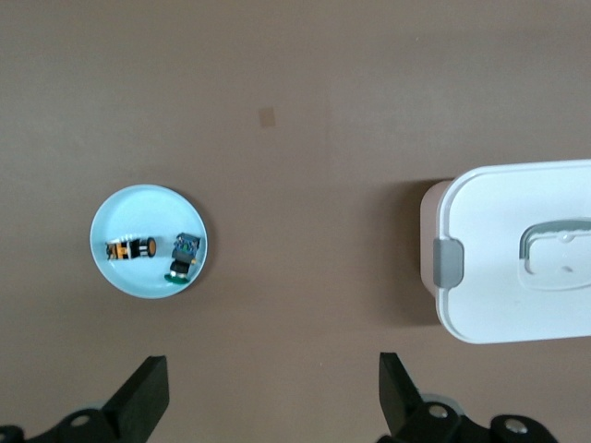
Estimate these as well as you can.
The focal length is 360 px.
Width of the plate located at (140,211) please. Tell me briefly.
The estimated width of the plate located at (140,211) is 0.187 m.
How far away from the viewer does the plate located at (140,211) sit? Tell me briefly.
The distance from the camera to the plate located at (140,211) is 0.577 m.
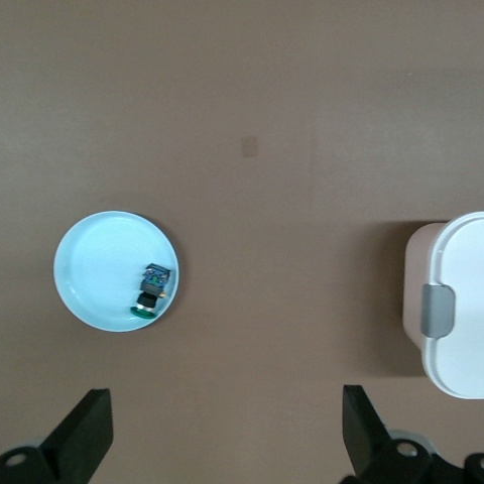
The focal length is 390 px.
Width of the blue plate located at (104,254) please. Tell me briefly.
The estimated width of the blue plate located at (104,254) is 0.188 m.
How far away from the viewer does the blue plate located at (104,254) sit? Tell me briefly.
The distance from the camera to the blue plate located at (104,254) is 0.597 m.
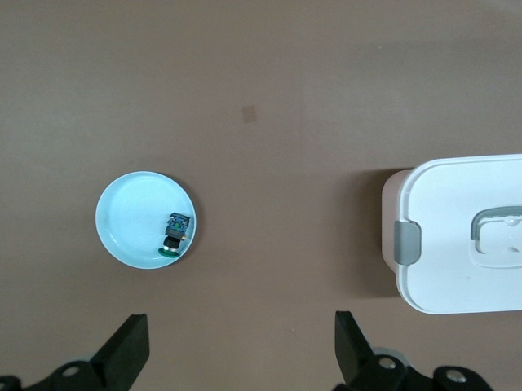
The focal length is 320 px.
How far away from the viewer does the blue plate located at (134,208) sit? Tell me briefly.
The distance from the camera to the blue plate located at (134,208) is 0.595 m.
